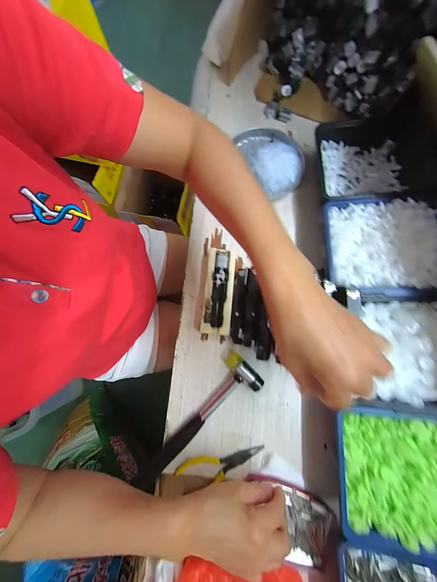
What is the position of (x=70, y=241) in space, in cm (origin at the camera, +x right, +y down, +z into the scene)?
(-14.4, -4.8, 20.1)

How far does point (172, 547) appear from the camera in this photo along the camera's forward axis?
202 millimetres

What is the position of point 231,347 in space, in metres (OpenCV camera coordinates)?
(0.021, 0.093, 0.337)

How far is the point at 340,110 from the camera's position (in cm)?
41.3

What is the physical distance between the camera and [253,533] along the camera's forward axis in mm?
196

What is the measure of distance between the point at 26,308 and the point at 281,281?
0.225 metres

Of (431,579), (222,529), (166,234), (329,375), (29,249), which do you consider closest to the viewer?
(329,375)

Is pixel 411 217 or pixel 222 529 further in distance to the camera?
pixel 411 217

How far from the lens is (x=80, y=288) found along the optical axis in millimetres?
233

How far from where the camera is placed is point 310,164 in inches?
15.05

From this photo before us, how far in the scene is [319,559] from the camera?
0.272 meters

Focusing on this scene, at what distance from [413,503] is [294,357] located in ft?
0.862

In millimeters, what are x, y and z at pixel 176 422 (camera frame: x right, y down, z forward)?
(-63, 199, 311)

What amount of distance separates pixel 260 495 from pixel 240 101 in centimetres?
65.8

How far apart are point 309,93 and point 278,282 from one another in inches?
19.61

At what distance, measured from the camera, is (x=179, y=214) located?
27.21 inches

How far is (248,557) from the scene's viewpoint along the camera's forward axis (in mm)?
193

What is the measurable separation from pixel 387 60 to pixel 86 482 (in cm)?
75.5

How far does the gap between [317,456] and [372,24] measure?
2.238 ft

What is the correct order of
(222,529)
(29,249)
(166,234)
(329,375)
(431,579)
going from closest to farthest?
(329,375)
(29,249)
(222,529)
(431,579)
(166,234)

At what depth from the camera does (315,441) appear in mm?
313

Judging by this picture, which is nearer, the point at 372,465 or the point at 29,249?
the point at 29,249

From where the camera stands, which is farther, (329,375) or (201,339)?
(201,339)
